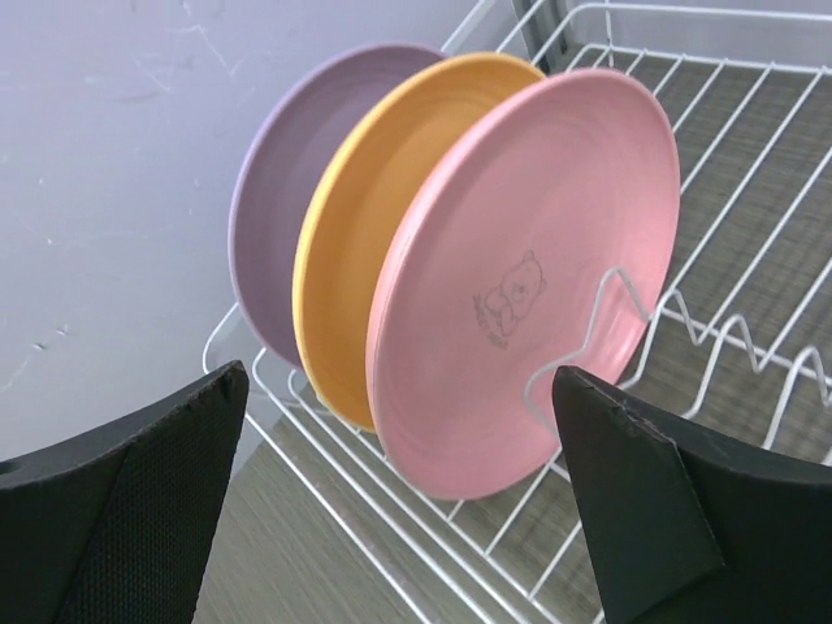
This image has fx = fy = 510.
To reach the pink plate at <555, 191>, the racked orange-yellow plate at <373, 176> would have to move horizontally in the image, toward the right.
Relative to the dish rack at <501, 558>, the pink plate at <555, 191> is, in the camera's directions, 1.4 centimetres to the right, 19.7 centimetres up and 6.2 centimetres back.
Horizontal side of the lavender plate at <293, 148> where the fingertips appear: right
